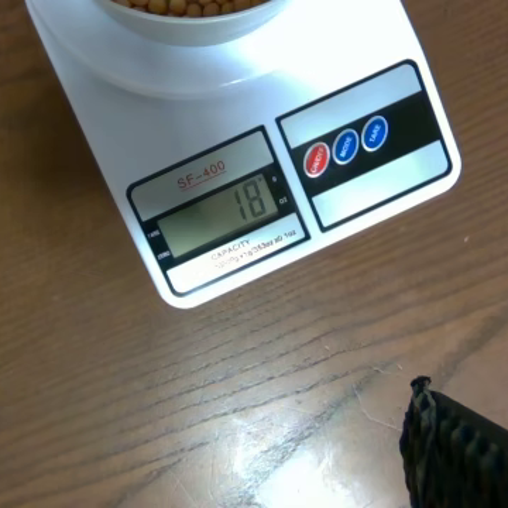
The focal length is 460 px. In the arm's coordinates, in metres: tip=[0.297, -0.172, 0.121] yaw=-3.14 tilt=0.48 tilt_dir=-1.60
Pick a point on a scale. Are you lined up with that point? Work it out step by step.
Scale: at (270, 136)
Going straight down, the gripper lands at: (190, 328)
Error right in the image ≈ 0.034 m
Error up in the image ≈ 0.089 m
Image right, in the arm's axes = (cos(yaw), sin(yaw)) = (cos(-3.14), sin(-3.14)) = (-1.000, -0.002)
Image up, in the arm's axes = (-sin(yaw), cos(yaw)) = (0.002, -1.000)
Move = error right · image right + error up · image up = 0.034 · (-1.000, -0.002) + 0.089 · (0.002, -1.000) = (-0.034, -0.089) m
New position = tip + move = (0.297, -0.172) + (-0.034, -0.089) = (0.263, -0.261) m
Distance to move = √((-0.034)² + (-0.089)²) = 0.095 m
Lined up (within 0.02 m)? 0.095 ≥ 0.02, so no
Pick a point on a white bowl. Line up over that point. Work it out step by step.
White bowl: at (219, 28)
Going straight down, the gripper lands at: (190, 328)
Error right in the image ≈ 0.008 m
Error up in the image ≈ 0.109 m
Image right, in the arm's axes = (cos(yaw), sin(yaw)) = (cos(-3.14), sin(-3.14)) = (-1.000, -0.002)
Image up, in the arm's axes = (-sin(yaw), cos(yaw)) = (0.002, -1.000)
Move = error right · image right + error up · image up = 0.008 · (-1.000, -0.002) + 0.109 · (0.002, -1.000) = (-0.008, -0.109) m
New position = tip + move = (0.297, -0.172) + (-0.008, -0.109) = (0.289, -0.281) m
Distance to move = √((-0.008)² + (-0.109)²) = 0.109 m
Already lined up (within 0.02 m)? 0.109 ≥ 0.02, so no
